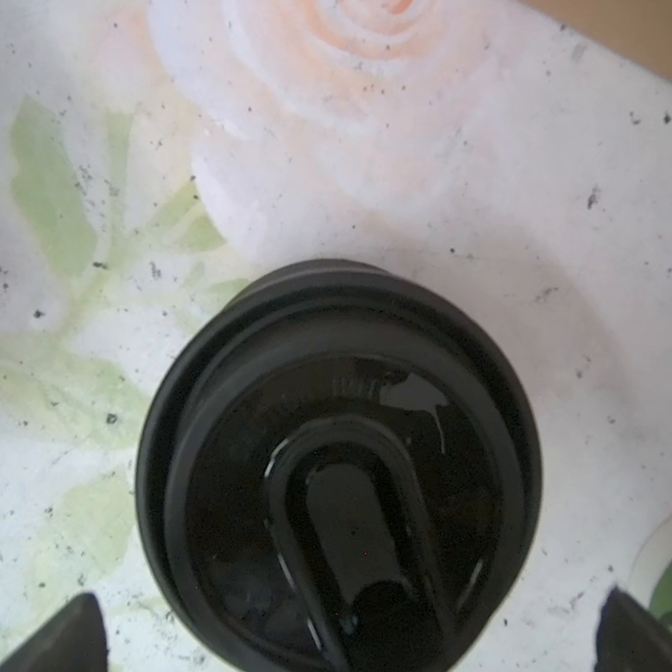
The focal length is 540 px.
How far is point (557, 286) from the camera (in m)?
0.167
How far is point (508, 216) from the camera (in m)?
0.162
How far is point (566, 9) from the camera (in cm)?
14.5
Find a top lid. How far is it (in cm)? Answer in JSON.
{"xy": [341, 462], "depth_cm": 10.6}
